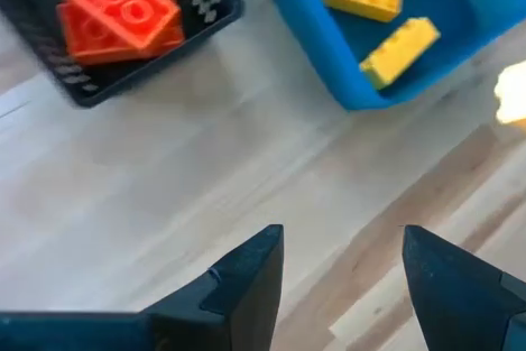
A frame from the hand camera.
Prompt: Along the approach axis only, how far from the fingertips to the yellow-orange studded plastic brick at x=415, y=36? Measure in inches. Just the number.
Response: 8.2

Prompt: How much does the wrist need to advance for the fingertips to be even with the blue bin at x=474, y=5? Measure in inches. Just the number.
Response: 10.7

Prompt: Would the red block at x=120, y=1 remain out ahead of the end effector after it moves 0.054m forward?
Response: Yes

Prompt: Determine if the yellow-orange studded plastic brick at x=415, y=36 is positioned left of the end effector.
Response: No

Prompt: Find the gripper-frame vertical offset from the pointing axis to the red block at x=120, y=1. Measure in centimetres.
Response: up by 8.1

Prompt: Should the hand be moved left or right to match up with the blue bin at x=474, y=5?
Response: right

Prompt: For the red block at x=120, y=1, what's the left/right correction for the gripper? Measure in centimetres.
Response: left by 12.3

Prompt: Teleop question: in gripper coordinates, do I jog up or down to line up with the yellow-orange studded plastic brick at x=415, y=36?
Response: up

